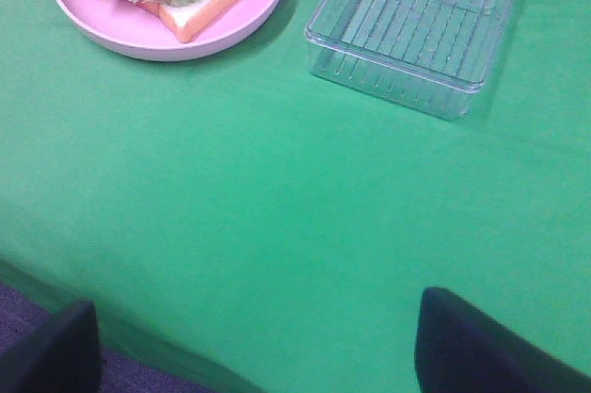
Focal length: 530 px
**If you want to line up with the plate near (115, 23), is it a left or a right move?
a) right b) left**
b

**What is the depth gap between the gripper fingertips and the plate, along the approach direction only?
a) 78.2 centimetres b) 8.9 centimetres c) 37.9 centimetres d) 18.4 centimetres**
c

